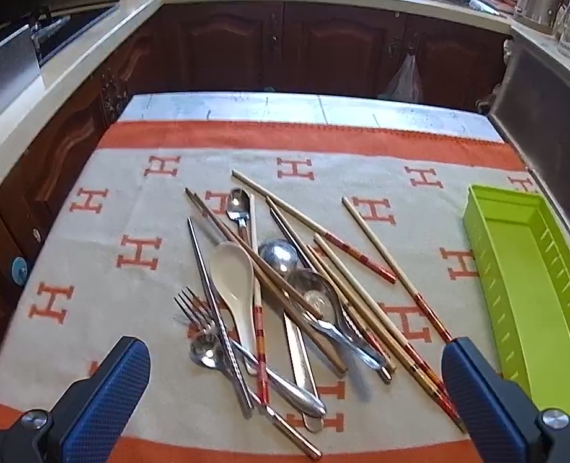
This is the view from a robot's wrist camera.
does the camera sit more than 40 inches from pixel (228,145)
No
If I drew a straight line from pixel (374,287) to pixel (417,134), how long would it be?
12.1 inches
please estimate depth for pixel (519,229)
16.7 inches
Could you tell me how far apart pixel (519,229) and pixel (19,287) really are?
26.0 inches
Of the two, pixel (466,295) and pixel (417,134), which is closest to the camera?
Pixel (466,295)
